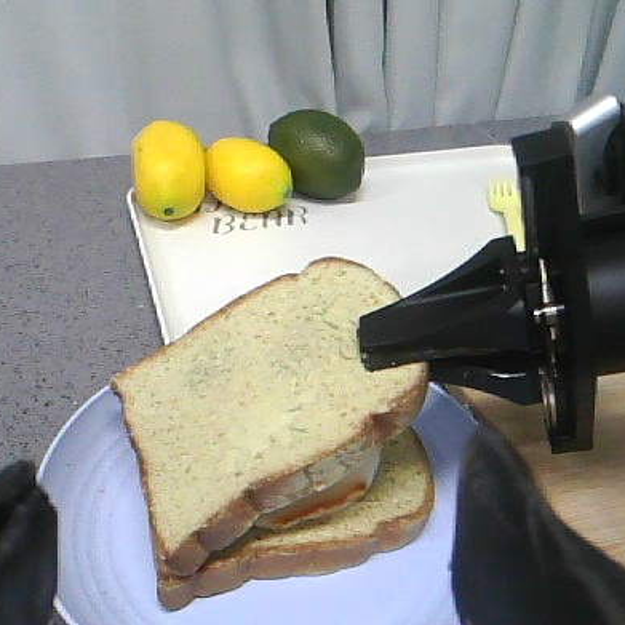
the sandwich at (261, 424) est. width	5.2 inches.
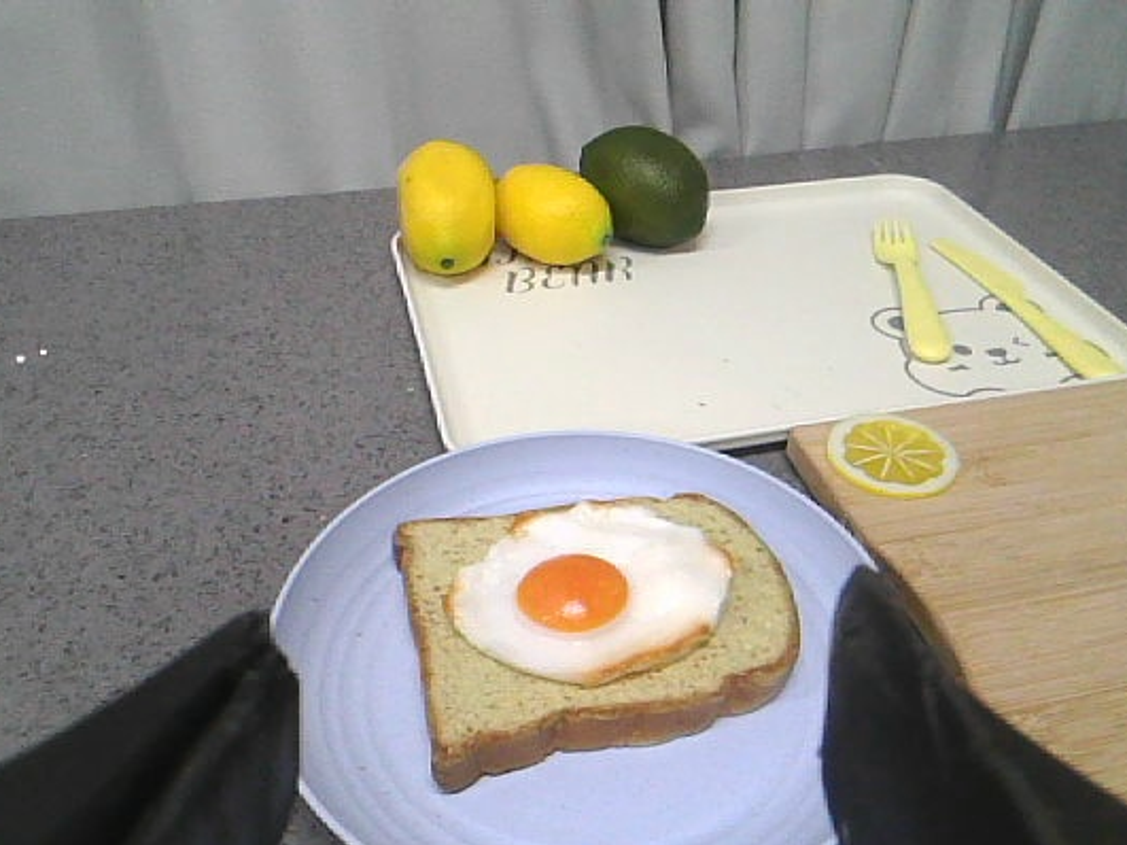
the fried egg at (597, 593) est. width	3.5 inches.
